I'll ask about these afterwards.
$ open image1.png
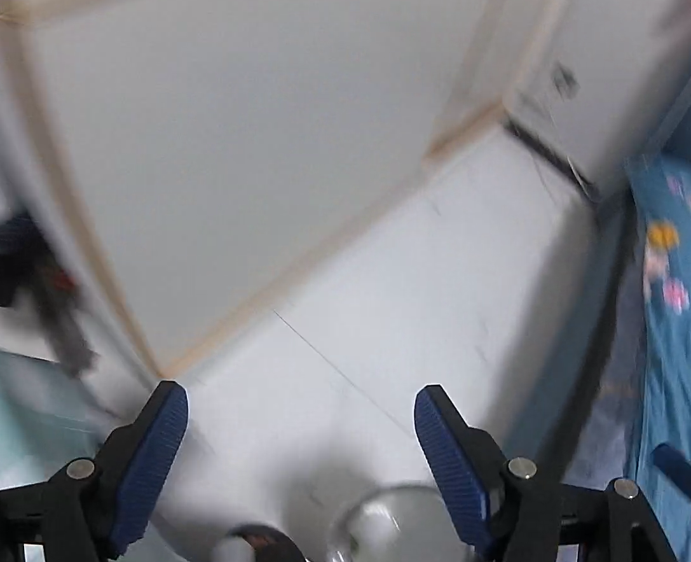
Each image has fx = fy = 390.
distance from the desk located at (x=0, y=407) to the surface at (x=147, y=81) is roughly 299mm
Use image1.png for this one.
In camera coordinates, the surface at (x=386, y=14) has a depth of 388mm.
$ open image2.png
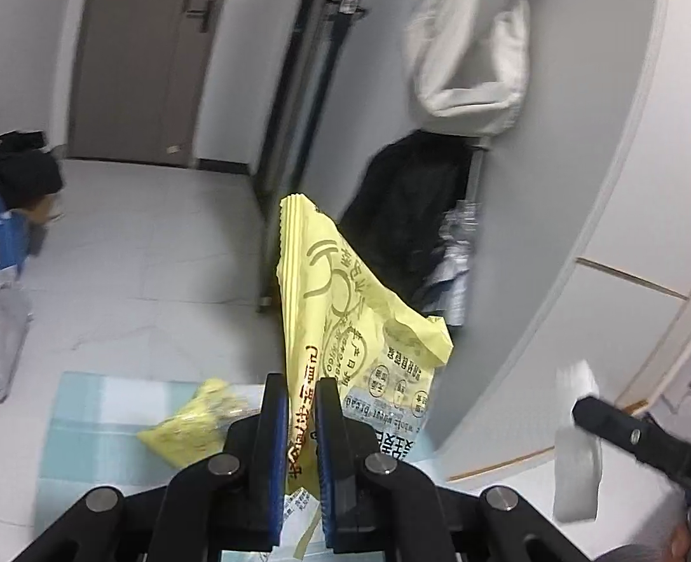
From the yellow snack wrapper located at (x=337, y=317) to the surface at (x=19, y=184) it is 1179mm.
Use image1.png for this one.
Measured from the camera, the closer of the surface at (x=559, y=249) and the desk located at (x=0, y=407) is the desk located at (x=0, y=407).
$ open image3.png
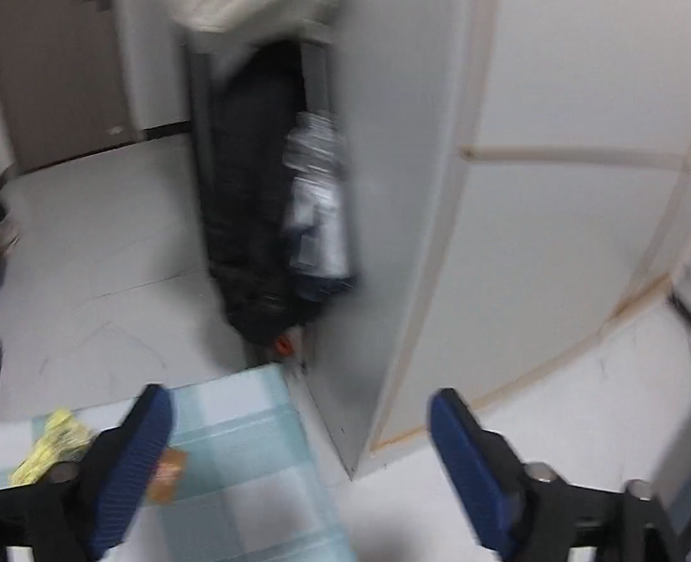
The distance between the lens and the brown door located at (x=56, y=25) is 1380mm.
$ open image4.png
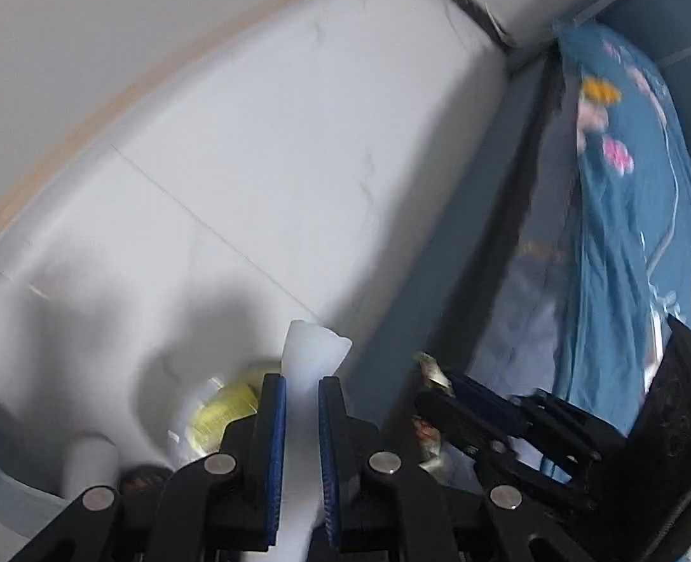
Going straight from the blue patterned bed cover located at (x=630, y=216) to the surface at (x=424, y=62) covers 833mm.
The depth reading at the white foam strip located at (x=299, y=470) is 114mm.
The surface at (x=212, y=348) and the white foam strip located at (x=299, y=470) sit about 519mm from each other.
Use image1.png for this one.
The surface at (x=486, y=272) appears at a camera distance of 1052mm.
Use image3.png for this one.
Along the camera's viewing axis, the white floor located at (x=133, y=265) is 1185mm out.
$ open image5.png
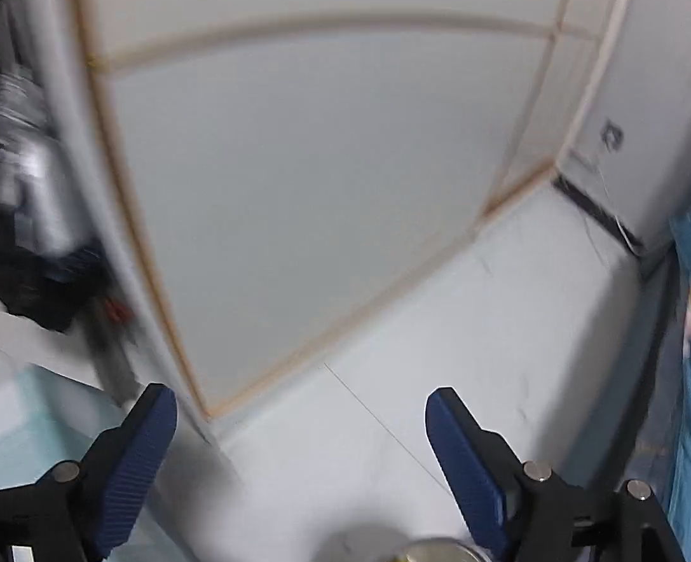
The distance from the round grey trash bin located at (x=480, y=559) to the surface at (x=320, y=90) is 625mm.
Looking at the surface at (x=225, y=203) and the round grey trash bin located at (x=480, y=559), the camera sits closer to the surface at (x=225, y=203).
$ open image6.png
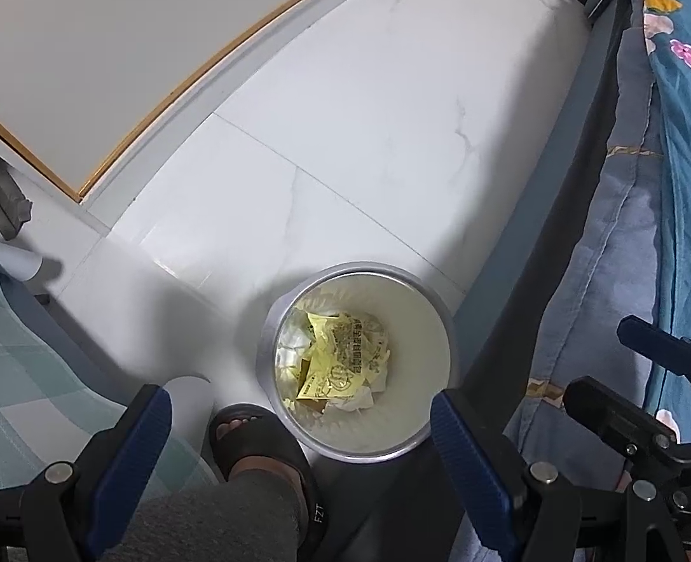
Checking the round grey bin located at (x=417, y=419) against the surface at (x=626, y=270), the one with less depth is the surface at (x=626, y=270).
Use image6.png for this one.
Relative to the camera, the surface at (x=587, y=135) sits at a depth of 524mm.
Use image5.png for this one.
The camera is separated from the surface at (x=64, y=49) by 151mm.
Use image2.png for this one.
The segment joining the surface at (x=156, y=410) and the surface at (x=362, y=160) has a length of 799mm.
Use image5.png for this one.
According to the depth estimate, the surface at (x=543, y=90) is 717mm from the camera.
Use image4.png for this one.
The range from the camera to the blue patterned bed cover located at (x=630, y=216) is 441mm.
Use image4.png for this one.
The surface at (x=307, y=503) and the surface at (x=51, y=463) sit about 568mm from each other.
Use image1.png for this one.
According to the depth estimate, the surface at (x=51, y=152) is 196mm from the camera.
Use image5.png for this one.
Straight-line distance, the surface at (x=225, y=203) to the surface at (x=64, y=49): 194mm.
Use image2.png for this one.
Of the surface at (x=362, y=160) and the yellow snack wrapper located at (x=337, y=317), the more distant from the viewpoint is the surface at (x=362, y=160).
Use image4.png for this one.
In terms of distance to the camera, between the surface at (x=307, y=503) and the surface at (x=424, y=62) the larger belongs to the surface at (x=424, y=62).
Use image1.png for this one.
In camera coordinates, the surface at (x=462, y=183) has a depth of 1244mm.
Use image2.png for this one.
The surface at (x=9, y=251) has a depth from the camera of 886mm.
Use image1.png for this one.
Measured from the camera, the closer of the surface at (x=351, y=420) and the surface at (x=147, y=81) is the surface at (x=147, y=81).
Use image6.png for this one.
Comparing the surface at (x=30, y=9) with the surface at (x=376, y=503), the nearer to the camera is the surface at (x=30, y=9).
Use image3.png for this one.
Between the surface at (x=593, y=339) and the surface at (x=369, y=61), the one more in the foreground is the surface at (x=369, y=61).
